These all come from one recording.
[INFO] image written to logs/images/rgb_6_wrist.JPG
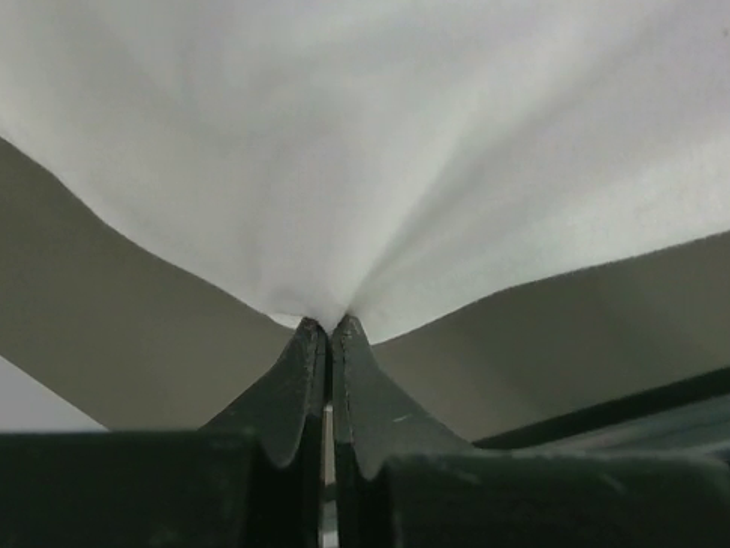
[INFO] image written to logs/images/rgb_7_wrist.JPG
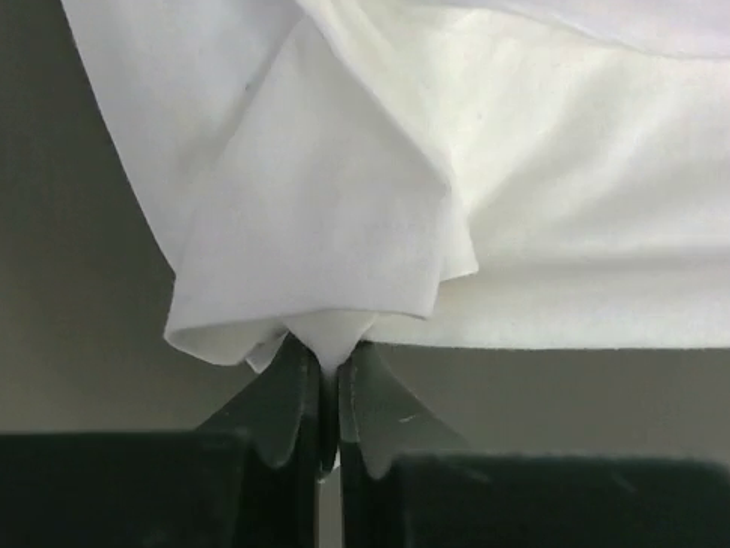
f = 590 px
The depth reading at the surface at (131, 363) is 15.5cm.
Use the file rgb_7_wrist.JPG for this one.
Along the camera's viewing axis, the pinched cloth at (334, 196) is 12.0cm out.
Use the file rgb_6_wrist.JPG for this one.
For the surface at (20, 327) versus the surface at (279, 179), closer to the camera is the surface at (279, 179).
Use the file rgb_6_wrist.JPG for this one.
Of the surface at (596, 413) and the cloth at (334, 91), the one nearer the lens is the cloth at (334, 91).
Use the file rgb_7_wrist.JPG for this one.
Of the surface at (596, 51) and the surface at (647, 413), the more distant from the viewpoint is the surface at (647, 413).
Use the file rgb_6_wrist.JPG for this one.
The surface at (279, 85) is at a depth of 15.1cm.
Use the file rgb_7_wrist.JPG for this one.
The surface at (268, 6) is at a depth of 11.5cm.
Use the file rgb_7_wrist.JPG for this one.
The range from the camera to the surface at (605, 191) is 12.9cm.
